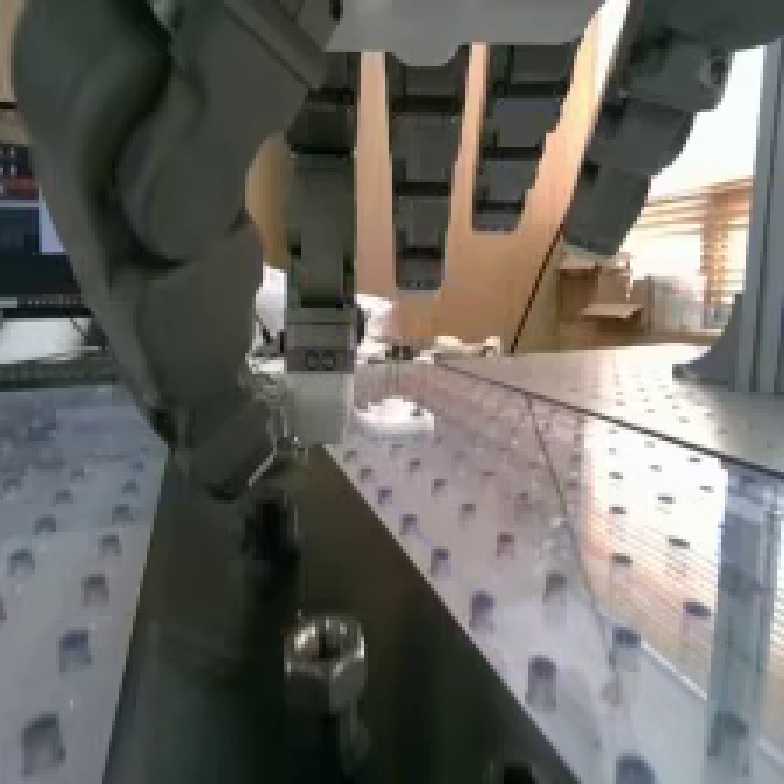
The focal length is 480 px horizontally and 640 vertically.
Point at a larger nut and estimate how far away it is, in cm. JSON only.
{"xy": [323, 663], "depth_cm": 7.4}
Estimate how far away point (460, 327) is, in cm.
303.3
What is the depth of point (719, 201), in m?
2.610
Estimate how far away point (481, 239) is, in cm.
304.0
